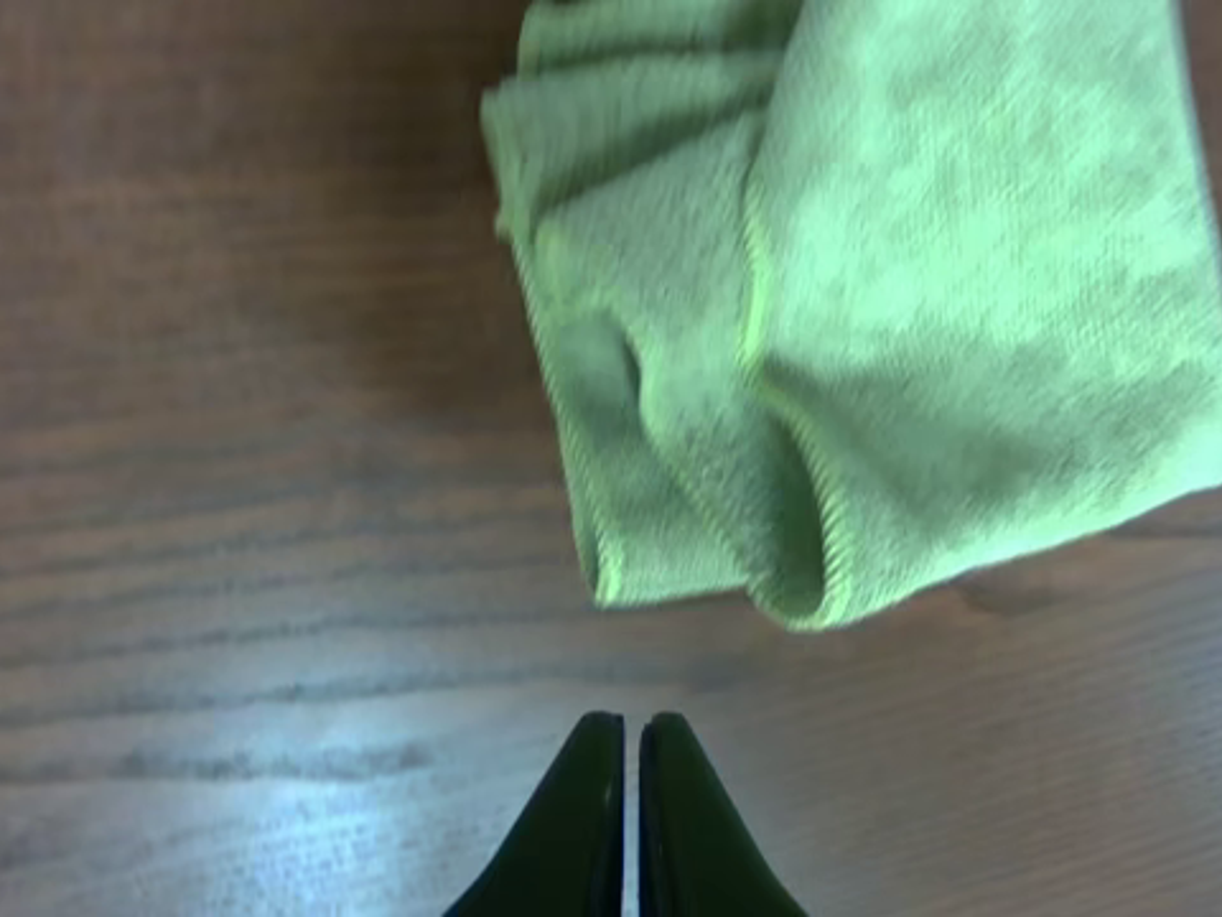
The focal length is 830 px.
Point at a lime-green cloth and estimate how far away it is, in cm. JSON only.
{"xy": [861, 217], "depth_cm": 17.4}
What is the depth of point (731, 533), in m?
0.178
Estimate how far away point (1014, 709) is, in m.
0.231
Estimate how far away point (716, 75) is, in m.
0.177
